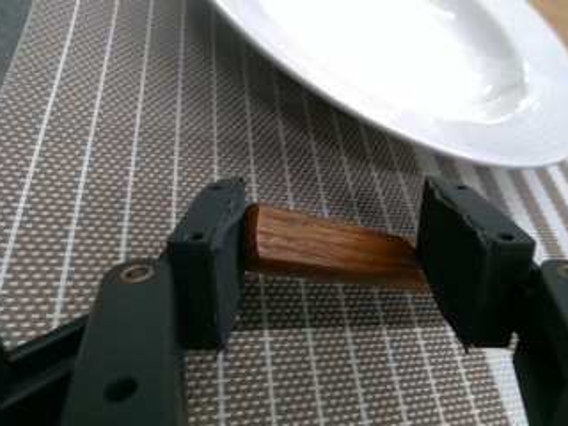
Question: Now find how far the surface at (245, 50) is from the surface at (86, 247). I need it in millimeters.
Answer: 108

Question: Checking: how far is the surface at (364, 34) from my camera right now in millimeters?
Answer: 197

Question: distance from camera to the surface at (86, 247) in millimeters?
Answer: 105

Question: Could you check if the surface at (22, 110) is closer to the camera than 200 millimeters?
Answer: yes

